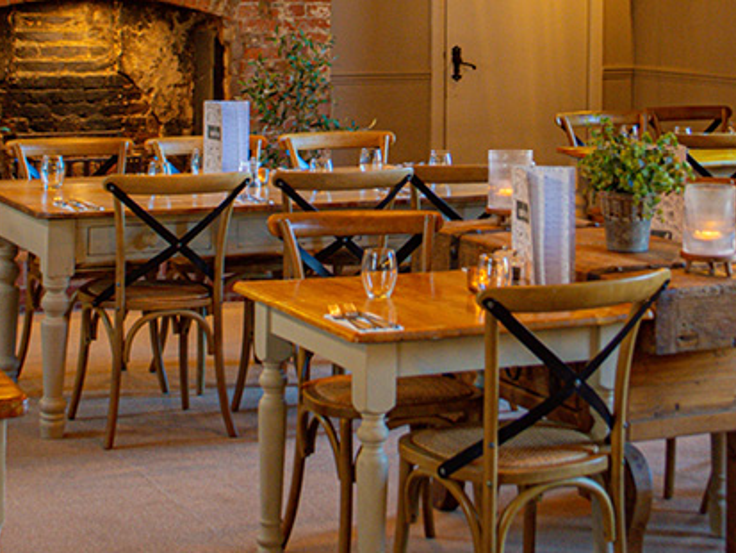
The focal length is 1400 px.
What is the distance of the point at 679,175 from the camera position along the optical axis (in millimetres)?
3555

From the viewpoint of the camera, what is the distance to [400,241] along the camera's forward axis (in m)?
5.29

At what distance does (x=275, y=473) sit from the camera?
346 cm

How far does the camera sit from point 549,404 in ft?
9.41

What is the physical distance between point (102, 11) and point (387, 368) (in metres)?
5.45

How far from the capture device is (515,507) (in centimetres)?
283

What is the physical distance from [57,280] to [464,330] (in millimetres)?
2240

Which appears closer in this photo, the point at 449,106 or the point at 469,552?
the point at 469,552

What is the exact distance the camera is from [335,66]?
9008mm

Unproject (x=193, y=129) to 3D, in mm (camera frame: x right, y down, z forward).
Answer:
(-1019, -859, 8212)

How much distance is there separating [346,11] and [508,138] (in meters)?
1.41

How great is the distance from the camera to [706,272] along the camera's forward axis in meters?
3.34

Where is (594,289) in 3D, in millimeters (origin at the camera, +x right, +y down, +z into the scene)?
(449, 27, 2756)

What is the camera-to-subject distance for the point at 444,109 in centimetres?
922

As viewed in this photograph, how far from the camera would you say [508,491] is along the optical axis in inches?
168

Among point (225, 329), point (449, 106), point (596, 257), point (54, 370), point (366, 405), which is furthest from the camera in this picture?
point (449, 106)

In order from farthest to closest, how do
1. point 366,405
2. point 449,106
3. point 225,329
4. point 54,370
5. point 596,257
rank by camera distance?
point 449,106, point 225,329, point 54,370, point 596,257, point 366,405

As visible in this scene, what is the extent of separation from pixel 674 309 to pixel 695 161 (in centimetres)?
299

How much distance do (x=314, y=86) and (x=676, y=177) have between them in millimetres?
4415

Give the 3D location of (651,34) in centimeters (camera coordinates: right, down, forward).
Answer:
(193, -164, 945)

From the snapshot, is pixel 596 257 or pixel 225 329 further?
pixel 225 329

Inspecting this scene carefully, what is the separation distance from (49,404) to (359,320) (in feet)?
6.94

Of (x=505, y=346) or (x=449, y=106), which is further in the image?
(x=449, y=106)
